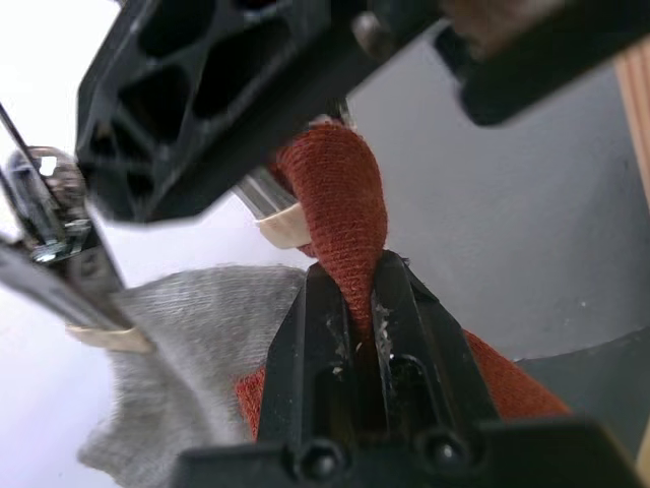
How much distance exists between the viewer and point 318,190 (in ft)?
0.27

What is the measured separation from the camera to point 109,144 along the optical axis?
0.224 feet

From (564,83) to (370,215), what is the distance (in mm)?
41

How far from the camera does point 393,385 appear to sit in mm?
62

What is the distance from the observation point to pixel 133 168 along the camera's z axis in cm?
6.6

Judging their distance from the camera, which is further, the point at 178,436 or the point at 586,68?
the point at 178,436

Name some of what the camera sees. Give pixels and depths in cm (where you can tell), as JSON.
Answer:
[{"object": "red sock", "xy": [341, 219], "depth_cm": 8.3}, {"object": "grey sock", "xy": [173, 346]}]

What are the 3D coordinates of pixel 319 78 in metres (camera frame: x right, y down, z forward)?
(-0.001, -0.025, 0.060)

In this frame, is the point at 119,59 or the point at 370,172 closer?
the point at 119,59

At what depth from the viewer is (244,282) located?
0.326ft

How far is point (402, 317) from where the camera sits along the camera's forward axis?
0.07 m

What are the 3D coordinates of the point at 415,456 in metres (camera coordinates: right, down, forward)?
(0.011, 0.027, 0.050)

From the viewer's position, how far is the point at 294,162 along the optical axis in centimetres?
8.5

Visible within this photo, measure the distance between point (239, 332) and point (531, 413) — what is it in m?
0.07

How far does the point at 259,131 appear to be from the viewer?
2.48 inches

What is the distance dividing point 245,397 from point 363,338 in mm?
30

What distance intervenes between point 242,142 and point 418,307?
0.141ft
